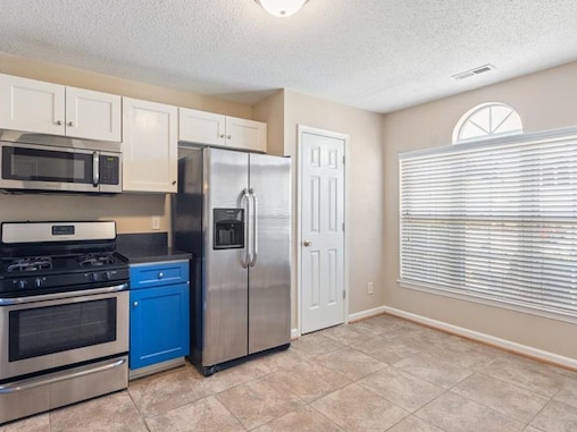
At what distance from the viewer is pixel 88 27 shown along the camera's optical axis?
84.2 inches

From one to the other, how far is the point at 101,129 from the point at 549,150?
3748 mm

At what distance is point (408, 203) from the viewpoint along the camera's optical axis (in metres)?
4.13

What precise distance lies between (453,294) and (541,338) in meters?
0.80

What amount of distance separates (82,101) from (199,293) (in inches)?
69.5

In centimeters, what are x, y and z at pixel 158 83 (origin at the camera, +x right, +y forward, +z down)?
(-125, 310, -127)

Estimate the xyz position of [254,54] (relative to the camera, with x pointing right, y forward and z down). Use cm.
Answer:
(-27, 260, -127)

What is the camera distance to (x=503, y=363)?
9.83ft

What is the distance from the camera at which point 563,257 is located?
296 centimetres

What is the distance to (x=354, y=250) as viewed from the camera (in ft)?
13.3

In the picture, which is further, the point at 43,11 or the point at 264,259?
the point at 264,259

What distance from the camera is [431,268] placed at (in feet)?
12.8

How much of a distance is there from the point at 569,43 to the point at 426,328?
2.87 m

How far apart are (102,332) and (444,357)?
2.87 meters

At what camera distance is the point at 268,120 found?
11.7 feet

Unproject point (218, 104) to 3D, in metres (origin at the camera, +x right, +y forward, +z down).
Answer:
(-0.77, 3.58, -1.21)

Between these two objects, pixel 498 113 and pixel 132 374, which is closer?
pixel 132 374

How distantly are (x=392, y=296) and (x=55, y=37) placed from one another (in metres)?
4.26

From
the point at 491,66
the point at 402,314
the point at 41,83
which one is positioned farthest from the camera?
the point at 402,314

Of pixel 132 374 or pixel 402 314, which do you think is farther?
pixel 402 314

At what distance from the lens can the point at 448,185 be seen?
373 centimetres

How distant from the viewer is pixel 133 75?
2.91m

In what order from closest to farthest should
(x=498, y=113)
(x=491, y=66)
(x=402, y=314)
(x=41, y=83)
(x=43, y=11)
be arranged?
(x=43, y=11) < (x=41, y=83) < (x=491, y=66) < (x=498, y=113) < (x=402, y=314)
